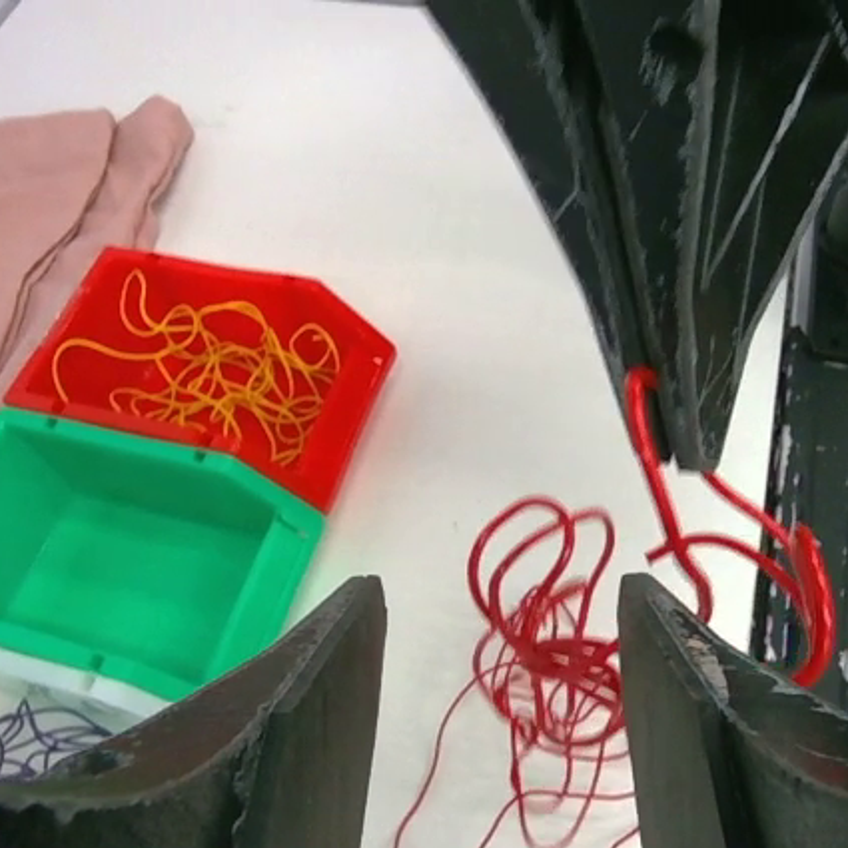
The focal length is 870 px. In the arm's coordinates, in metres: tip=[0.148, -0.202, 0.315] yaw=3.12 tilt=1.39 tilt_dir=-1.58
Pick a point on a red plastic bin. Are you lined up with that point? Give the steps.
Red plastic bin: at (294, 300)
Where the gripper would land if lowered vertically: (556, 830)
Offset right in the picture ≈ -0.141 m
Offset up in the picture ≈ 0.285 m
Picture right, in the arm's axes = (cos(yaw), sin(yaw)) = (cos(3.12), sin(3.12)) = (-1.000, 0.022)
Picture up, in the arm's axes = (-sin(yaw), cos(yaw)) = (-0.022, -1.000)
Move = offset right × picture right + offset up × picture up = -0.141 × (-1.000, 0.022) + 0.285 × (-0.022, -1.000) = (0.135, -0.288) m
New position = tip + move = (0.148, -0.202) + (0.135, -0.288) = (0.283, -0.490) m
Length of the move = √(0.135² + (-0.288)²) = 0.318 m
Lined up (within 0.02 m)? 0.318 ≥ 0.02, so no
